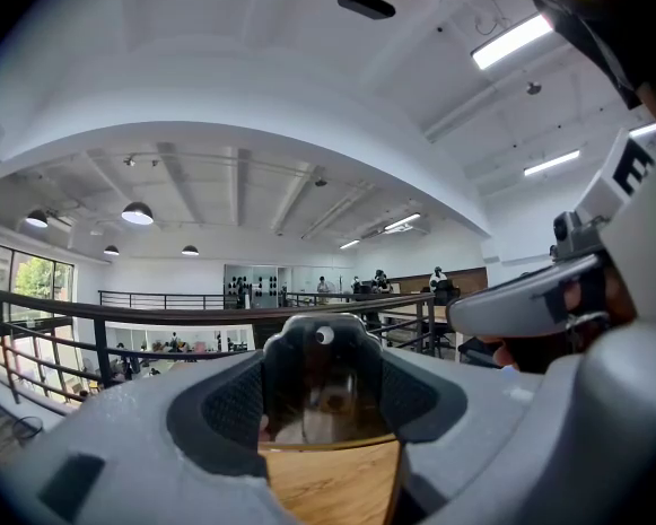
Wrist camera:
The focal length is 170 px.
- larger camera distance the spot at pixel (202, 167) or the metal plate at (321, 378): The spot at pixel (202, 167)
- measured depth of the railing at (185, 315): 0.68 meters
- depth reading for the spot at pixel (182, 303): 4.22 meters
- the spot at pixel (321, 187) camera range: 3.74 meters
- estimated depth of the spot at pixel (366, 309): 1.19 meters
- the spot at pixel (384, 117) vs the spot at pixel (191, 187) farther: The spot at pixel (191, 187)
